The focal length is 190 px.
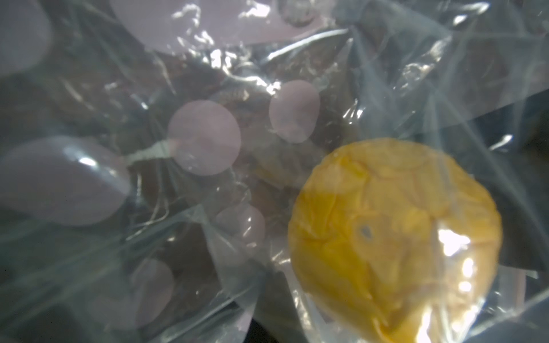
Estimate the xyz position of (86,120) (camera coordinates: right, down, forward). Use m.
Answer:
(-0.055, -0.014, 0.056)

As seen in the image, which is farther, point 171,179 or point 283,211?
point 283,211

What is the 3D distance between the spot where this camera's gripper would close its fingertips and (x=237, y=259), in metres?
0.023

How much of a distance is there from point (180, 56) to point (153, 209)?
0.163 ft

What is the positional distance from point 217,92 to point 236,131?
1.5 centimetres

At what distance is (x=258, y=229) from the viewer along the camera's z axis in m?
0.089

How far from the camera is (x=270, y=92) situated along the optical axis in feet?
0.264

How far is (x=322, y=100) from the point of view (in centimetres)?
9.3

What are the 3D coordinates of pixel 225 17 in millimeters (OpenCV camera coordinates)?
(-17, -50, 68)

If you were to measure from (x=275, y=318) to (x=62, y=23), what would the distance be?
4.03 inches

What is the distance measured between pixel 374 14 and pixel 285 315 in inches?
5.13

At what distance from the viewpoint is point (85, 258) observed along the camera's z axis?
6.1 centimetres

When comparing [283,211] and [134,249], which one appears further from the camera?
[283,211]

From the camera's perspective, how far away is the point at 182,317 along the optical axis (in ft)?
0.258

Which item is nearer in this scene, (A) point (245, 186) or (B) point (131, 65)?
(B) point (131, 65)

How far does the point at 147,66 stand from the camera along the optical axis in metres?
0.060

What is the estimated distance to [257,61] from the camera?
0.075m

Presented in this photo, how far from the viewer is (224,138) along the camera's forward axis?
0.247 feet

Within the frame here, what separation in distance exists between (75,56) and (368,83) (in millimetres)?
114

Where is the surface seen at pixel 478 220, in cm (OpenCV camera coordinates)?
(6.3, 1.5, 5.9)

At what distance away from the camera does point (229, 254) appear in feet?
0.276

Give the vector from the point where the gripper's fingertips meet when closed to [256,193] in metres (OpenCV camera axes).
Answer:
(-0.008, -0.041, -0.009)

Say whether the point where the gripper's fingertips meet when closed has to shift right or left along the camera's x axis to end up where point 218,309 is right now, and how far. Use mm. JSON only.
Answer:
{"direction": "left", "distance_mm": 25}

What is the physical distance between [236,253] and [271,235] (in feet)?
0.058
